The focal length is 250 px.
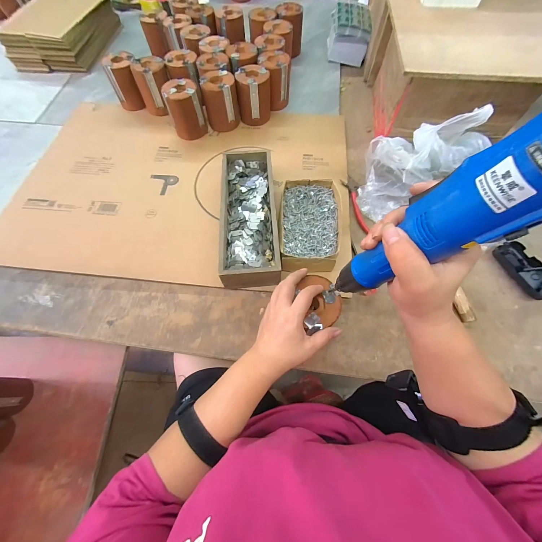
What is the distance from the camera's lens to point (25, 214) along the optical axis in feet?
1.671

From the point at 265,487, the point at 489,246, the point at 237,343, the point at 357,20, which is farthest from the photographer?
the point at 357,20

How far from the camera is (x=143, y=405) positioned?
724mm

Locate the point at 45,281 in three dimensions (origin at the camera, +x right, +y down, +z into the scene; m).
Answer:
(-0.432, 0.020, 0.471)

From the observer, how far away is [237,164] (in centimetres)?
53.0

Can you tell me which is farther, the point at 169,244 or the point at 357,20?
the point at 357,20

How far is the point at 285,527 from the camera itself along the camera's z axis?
160 millimetres

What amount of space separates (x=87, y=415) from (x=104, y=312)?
31.4cm

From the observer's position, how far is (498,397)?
0.674 ft

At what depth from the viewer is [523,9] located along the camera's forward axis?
46.3 centimetres

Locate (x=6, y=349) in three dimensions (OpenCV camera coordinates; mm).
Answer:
(-715, 212, 663)

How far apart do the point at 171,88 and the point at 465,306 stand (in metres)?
0.722

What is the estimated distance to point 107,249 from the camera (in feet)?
1.590

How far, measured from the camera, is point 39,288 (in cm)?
46.4

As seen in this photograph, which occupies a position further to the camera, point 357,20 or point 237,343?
point 357,20

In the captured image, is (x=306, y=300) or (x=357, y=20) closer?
(x=306, y=300)

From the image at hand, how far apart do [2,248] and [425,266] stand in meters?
0.702

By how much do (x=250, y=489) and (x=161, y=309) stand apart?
1.081 ft

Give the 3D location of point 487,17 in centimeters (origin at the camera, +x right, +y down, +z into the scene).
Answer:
(40.1, -46.9, 45.5)

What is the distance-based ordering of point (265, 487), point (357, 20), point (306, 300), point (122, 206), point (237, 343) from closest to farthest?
point (265, 487)
point (306, 300)
point (237, 343)
point (122, 206)
point (357, 20)

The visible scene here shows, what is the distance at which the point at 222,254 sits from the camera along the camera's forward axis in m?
0.406

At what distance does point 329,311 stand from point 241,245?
0.207 metres

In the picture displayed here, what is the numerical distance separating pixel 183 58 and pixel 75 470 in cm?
96.0
